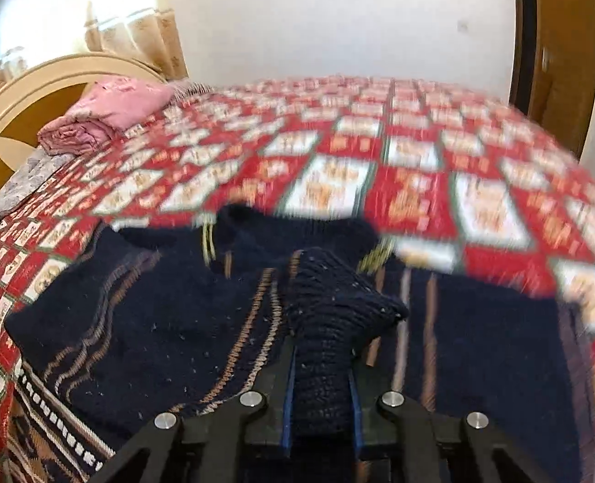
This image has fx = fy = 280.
**Question:** How far from pixel (359, 407) is pixel (390, 153)? In millimetres, please. Answer in a sentence.
**Answer:** The 3D distance between pixel (390, 153) and pixel (359, 407) comes to 387 millimetres.

**Question:** How far from pixel (130, 197) is pixel (195, 53)? In millimetres, please. Answer in a sentence.
**Answer:** The 3D distance between pixel (195, 53) and pixel (130, 197) comes to 1999 millimetres.

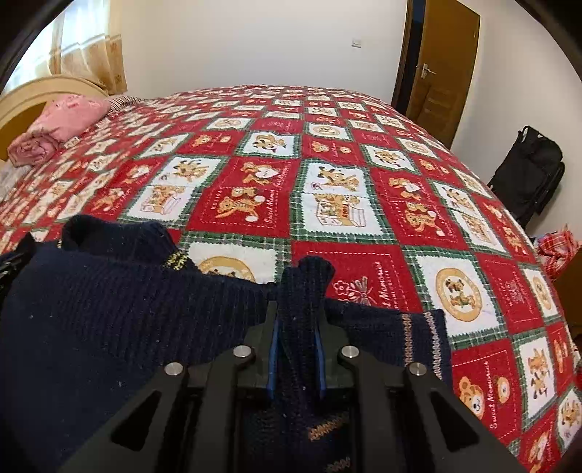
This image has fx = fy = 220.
**Question:** How far from pixel (343, 99) is pixel (179, 89)? In millimetres, please. Answer in a sentence.
**Answer:** The 3D distance between pixel (179, 89) and pixel (343, 99) comes to 1695 millimetres.

**Question:** How far from pixel (191, 265) is pixel (271, 337)? In millimetres, please. Answer in a sentence.
**Answer:** The 3D distance between pixel (271, 337) and pixel (191, 265) comes to 81 millimetres.

